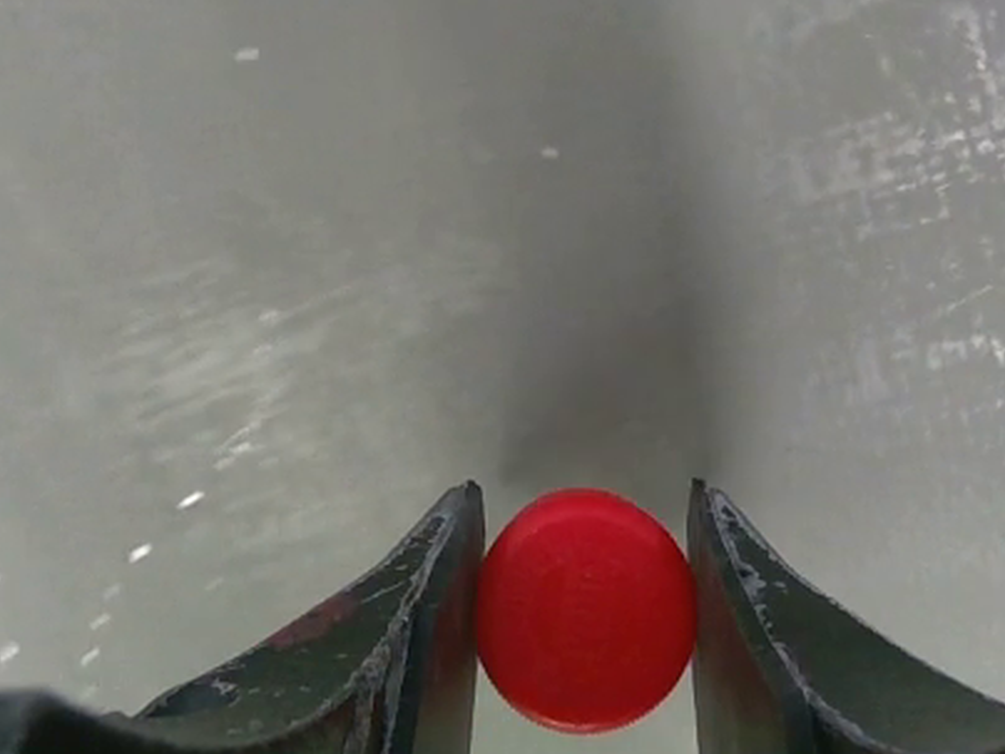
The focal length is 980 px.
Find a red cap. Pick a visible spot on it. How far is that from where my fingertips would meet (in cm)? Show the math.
Where the fingertips would meet: pixel (592, 509), depth ≈ 14.9 cm
Red cap: pixel (585, 586), depth ≈ 12.7 cm
Ahead = object depth - fingertip depth = 12.7 - 14.9 = -2.2 cm
Right of the fingertips ≈ 0.0 cm
Down from the fingertips ≈ 0.7 cm
Straight-line distance = √(ahead² + right² + down²) = √((-2.2)² + 0.0² + 0.7²) = 2.3 cm
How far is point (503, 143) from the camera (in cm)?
13.9
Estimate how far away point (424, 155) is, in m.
0.141
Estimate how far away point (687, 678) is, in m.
0.168
